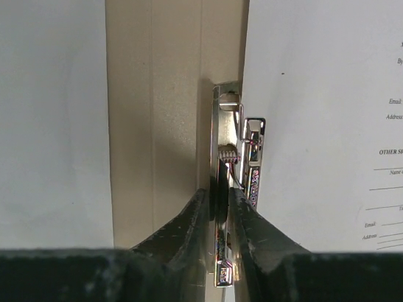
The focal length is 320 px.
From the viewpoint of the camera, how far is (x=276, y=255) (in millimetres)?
72

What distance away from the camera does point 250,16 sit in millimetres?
135

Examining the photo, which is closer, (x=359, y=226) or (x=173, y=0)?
(x=173, y=0)

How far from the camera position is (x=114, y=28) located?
4.73 inches

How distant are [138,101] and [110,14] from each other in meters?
0.033

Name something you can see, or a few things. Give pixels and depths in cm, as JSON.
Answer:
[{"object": "printed sheet", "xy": [376, 113], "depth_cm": 17.2}]

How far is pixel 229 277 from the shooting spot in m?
0.157

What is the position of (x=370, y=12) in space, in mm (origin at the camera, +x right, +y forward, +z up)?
(84, 154, 69)

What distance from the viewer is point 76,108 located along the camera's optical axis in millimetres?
123

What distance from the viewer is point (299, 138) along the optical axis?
159 mm

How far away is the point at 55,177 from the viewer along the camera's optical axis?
127 millimetres

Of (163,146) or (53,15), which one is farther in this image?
(163,146)

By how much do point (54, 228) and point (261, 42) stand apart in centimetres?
11.7

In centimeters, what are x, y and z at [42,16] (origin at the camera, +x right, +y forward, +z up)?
(-5.4, 11.2, 4.6)

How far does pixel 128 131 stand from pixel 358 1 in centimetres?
12.5

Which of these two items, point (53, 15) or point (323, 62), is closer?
point (53, 15)

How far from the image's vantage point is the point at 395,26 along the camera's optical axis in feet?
0.527

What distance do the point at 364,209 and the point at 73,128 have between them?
169 mm
